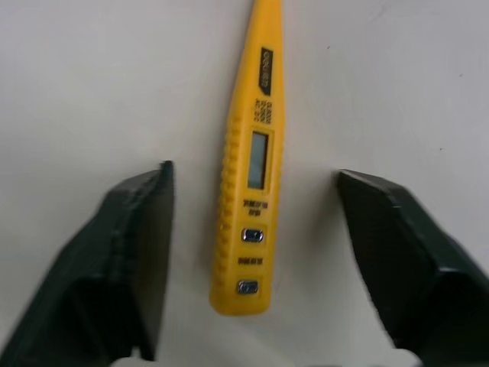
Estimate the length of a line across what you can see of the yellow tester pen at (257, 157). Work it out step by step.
Real span: about 1.8 cm
Opposite edges: (224, 155), (281, 160)
Span in the image = sqrt((281 - 224)^2 + (160 - 155)^2) = 57 px
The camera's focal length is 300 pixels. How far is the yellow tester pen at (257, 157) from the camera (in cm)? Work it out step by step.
Depth = focal length * real span / span in the image = 300 * 1.8 / 57 = 9.5 cm
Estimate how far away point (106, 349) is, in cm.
6.2
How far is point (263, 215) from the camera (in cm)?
9.0
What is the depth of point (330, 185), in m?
0.099
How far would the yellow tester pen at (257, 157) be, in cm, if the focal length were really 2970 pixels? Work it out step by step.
Depth = focal length * real span / span in the image = 2970 * 1.8 / 57 = 93.8 cm
